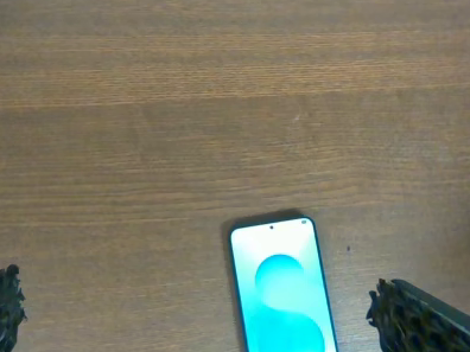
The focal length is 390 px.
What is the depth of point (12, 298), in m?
0.09
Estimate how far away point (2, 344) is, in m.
0.09
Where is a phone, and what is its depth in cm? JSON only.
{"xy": [284, 304], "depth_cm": 31.9}
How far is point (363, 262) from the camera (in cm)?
34.0
